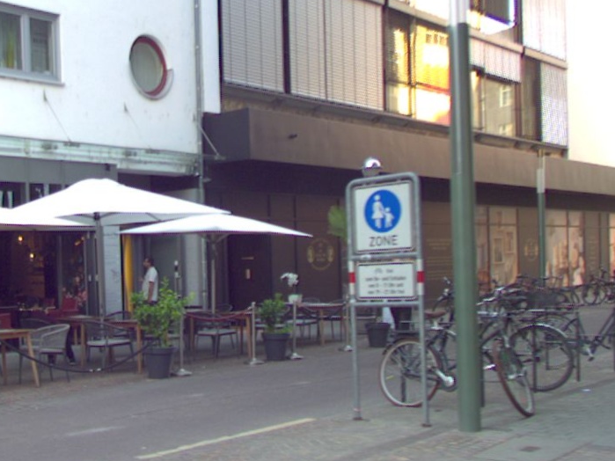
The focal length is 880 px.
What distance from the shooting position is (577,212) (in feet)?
120

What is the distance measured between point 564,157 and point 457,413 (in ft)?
94.8

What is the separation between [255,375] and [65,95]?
6.69m

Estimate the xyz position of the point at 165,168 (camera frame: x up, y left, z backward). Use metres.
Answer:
(1.25, 2.89, -17.94)

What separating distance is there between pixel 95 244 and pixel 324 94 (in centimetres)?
824

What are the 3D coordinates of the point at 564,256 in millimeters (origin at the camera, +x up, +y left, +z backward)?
(-992, -9154, -35239)

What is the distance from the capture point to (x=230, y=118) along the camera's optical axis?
18.7 m

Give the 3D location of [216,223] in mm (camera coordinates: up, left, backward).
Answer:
(108, 1466, -14264)

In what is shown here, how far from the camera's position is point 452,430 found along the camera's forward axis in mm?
7543

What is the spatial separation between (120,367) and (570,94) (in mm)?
26651

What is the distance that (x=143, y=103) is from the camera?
17471mm

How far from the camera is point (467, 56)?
7.71 metres

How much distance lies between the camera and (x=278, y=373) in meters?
12.7

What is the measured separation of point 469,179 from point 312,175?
14.5 metres

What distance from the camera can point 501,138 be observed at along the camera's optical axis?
3130 cm

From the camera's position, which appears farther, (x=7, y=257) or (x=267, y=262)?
(x=7, y=257)

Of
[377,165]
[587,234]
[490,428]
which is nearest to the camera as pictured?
[490,428]

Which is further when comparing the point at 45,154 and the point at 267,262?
the point at 267,262

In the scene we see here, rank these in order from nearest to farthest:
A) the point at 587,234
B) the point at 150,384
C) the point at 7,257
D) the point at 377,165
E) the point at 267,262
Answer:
the point at 150,384 → the point at 377,165 → the point at 267,262 → the point at 7,257 → the point at 587,234

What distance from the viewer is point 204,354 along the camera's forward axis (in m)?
15.4

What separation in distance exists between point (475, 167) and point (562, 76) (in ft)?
96.2

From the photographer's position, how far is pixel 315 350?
15939 millimetres

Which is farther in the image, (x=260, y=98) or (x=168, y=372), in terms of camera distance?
(x=260, y=98)
